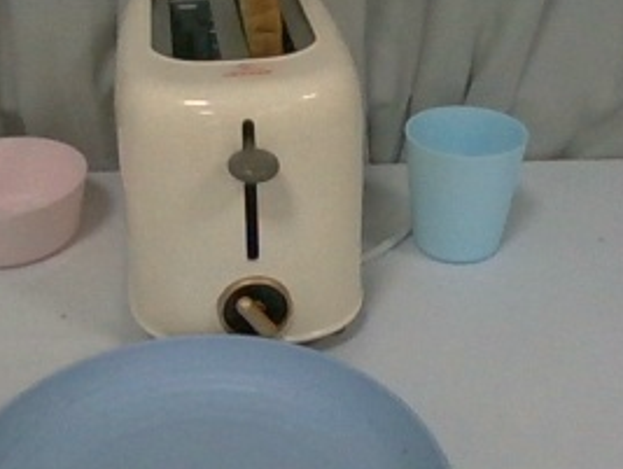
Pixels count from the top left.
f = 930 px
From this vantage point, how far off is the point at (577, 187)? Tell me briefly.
About 69.9 cm.
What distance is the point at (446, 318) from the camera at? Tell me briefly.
55.9 cm from the camera.
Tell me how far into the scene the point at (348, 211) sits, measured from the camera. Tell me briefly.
49.2 cm, roughly.
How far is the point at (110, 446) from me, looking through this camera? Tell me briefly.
About 45.2 cm from the camera.
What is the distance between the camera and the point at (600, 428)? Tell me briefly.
Estimated at 48.3 cm.
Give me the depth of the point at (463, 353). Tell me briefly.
Maybe 53.2 cm.
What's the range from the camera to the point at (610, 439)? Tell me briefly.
Roughly 47.6 cm.
